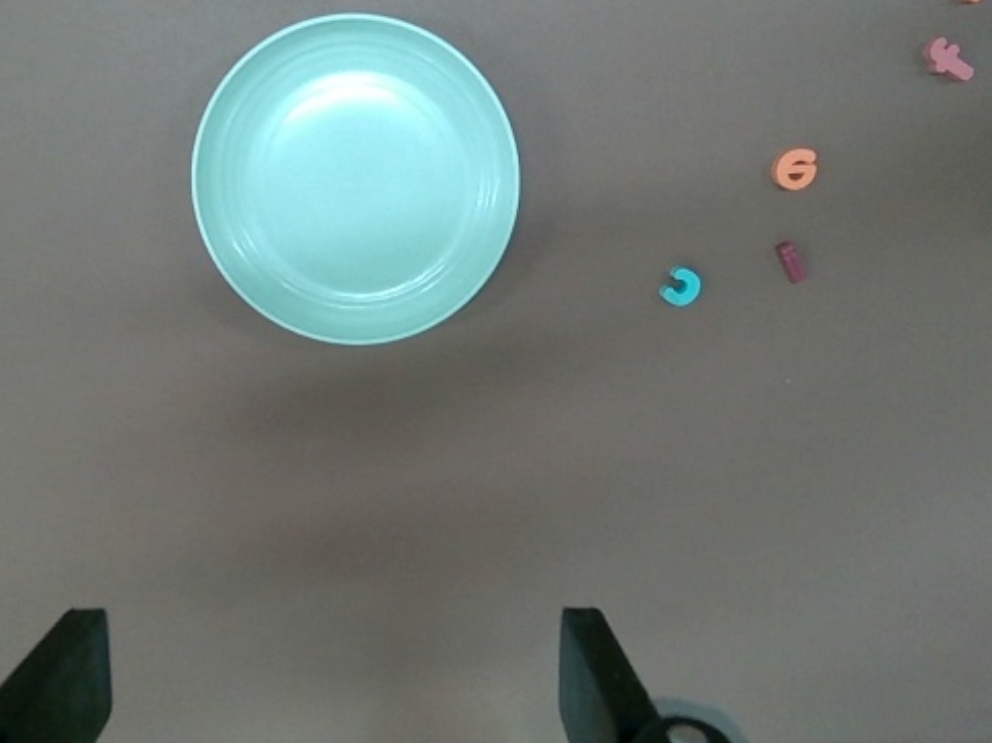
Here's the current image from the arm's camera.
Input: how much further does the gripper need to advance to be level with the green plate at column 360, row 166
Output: Still 34.2 centimetres.
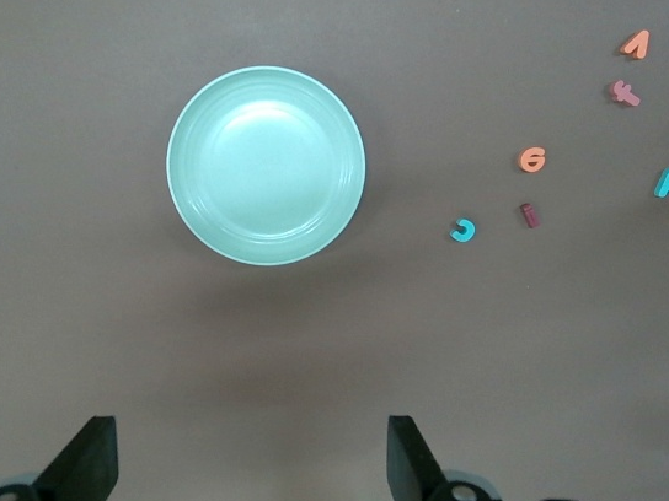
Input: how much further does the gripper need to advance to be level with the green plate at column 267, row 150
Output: Still 33.7 centimetres.
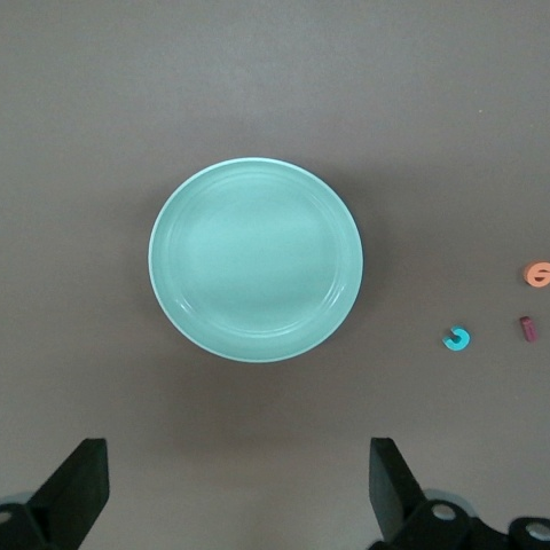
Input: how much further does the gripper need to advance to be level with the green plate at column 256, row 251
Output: Still 27.0 centimetres.
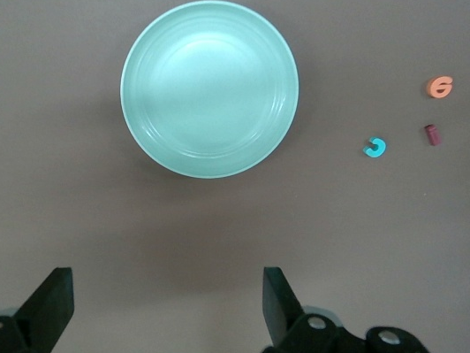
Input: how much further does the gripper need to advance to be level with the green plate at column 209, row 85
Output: Still 24.4 centimetres.
